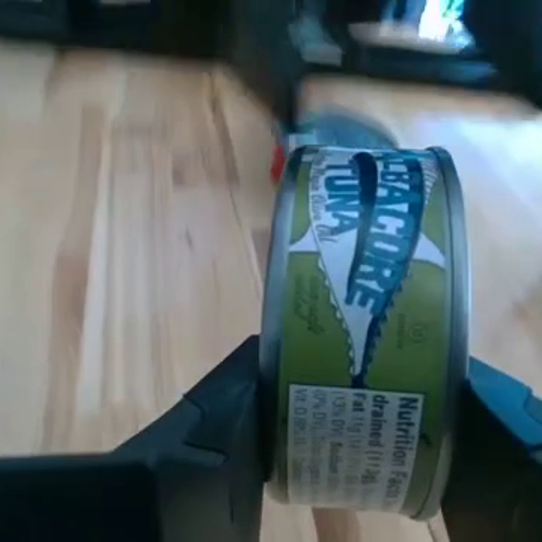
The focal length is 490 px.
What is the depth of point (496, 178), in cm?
40.4
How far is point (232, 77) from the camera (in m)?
0.435
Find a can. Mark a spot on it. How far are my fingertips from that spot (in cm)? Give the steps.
Where the fingertips would meet: at (352, 355), depth ≈ 10.9 cm
Can: at (363, 354), depth ≈ 8.0 cm
Forward = object depth − fingertip depth = 8.0 − 10.9 = -2.9 cm
Right of the fingertips ≈ -0.1 cm
Down from the fingertips ≈ -0.5 cm
Distance = √(forward² + right² + down²) = √((-2.9)² + (-0.1)² + (-0.5)²) = 2.9 cm
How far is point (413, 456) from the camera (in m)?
0.083
